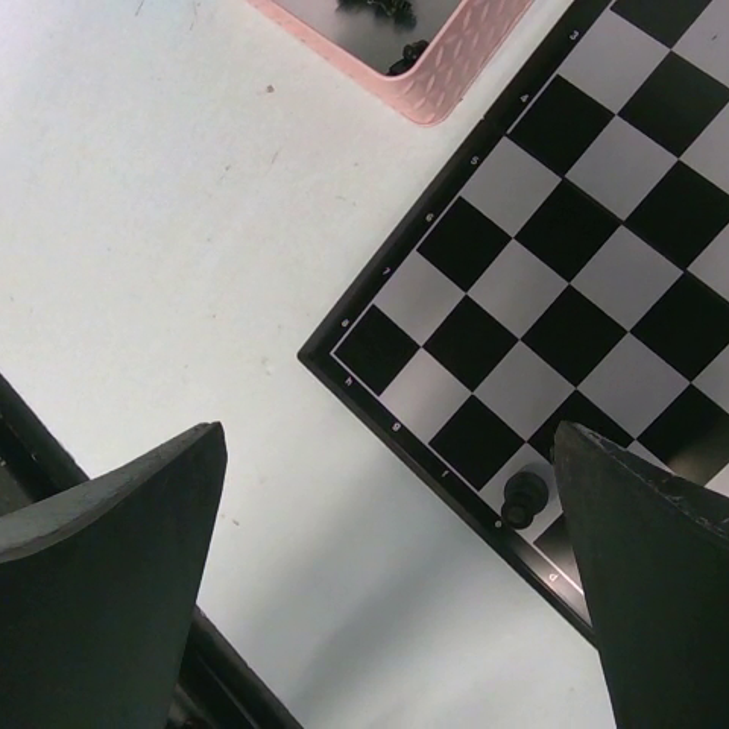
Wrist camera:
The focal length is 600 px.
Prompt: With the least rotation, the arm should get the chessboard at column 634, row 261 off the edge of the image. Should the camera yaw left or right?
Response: Left.

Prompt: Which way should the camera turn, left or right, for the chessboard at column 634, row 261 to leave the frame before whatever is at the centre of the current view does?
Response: Left.

